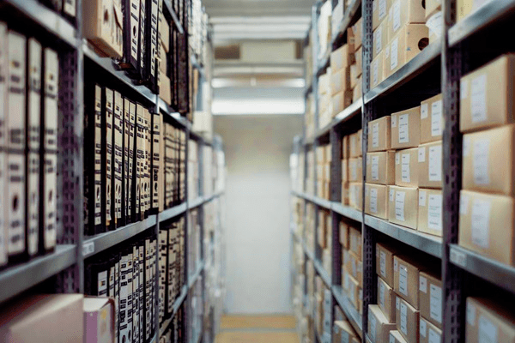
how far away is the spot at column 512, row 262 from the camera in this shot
approx. 107.2 centimeters

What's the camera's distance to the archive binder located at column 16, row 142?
approx. 102.6 centimeters

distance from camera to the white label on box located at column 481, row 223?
approx. 114.6 centimeters

